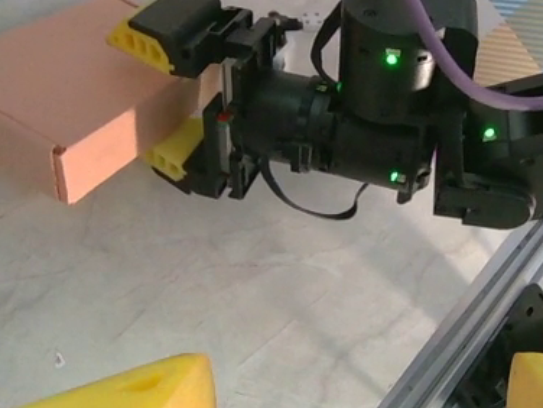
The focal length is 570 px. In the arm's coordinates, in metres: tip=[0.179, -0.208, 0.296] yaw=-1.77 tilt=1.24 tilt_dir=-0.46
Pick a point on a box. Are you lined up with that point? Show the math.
Box: at (45, 102)
Spot straight below the gripper: below the picture
Gap right in the picture ≈ -0.067 m
Gap up in the picture ≈ 0.204 m
Picture right, in the arm's axes = (cos(yaw), sin(yaw)) = (cos(-1.77), sin(-1.77)) = (-0.198, -0.980)
Picture up, in the arm's axes = (-sin(yaw), cos(yaw)) = (0.980, -0.198)
Move = gap right × picture right + gap up × picture up = -0.067 × (-0.198, -0.980) + 0.204 × (0.980, -0.198) = (0.213, 0.025) m
Goal = tip + move = (0.179, -0.208) + (0.213, 0.025) = (0.392, -0.183) m
Distance to move = √(0.213² + 0.025²) = 0.214 m
Lined up (within 0.02 m)? 0.214 ≥ 0.02, so no
